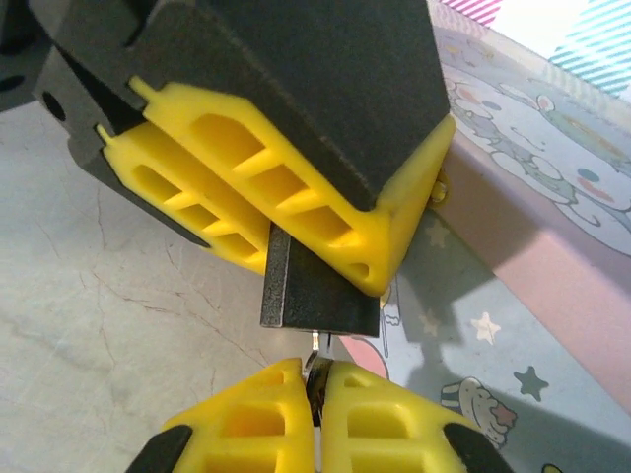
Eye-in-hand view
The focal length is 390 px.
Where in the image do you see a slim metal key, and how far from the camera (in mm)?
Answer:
(315, 367), 84 mm
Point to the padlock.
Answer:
(317, 296)
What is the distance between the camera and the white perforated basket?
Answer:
This image doesn't seem to have a white perforated basket in it.
